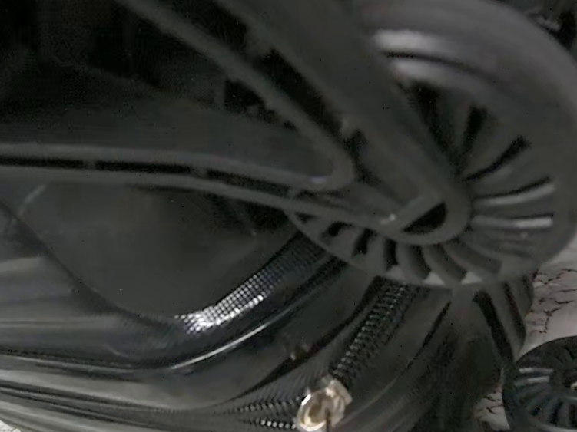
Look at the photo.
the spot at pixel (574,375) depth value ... 15.0 centimetres.
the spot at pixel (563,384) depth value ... 14.9 centimetres.
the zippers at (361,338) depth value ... 12.8 centimetres.
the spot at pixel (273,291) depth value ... 11.4 centimetres.
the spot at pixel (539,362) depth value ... 16.0 centimetres.
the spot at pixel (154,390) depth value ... 13.2 centimetres.
